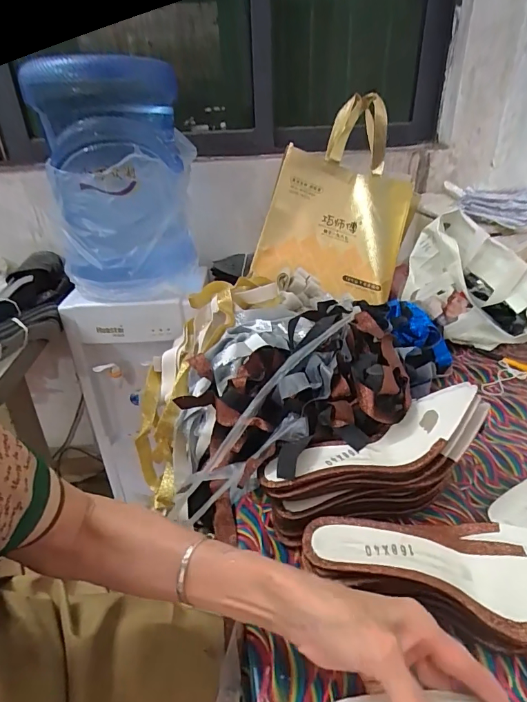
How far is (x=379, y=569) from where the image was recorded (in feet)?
1.174

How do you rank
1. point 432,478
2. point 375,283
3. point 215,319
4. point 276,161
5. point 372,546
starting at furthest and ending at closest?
point 276,161
point 375,283
point 215,319
point 432,478
point 372,546

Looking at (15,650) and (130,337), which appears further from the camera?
(130,337)

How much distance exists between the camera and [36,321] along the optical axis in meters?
0.802

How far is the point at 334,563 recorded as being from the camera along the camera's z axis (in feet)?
1.202

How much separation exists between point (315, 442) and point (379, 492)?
0.085 meters

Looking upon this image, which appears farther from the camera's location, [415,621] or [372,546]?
[372,546]

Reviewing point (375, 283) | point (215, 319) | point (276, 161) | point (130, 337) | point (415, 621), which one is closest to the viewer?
point (415, 621)

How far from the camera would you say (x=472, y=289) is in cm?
88.5

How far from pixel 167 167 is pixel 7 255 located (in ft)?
2.054

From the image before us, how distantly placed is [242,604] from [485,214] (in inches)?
33.77

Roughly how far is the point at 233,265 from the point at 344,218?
0.291 meters

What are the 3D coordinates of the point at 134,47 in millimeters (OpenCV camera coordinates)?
(-368, -865, 1171)

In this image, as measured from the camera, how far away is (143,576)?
0.348m

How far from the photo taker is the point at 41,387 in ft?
4.313

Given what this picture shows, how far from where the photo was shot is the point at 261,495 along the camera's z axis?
19.86 inches

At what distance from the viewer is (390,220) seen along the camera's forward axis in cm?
90.3

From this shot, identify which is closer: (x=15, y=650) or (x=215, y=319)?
(x=15, y=650)

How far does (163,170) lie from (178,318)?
0.910 ft

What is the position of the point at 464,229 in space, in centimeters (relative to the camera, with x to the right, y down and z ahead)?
(40.0, -24.2, 81.9)

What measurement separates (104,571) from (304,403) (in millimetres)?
269

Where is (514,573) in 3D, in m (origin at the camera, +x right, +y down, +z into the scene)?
(0.213, 0.189, 0.349)

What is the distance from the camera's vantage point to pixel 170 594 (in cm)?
34.5
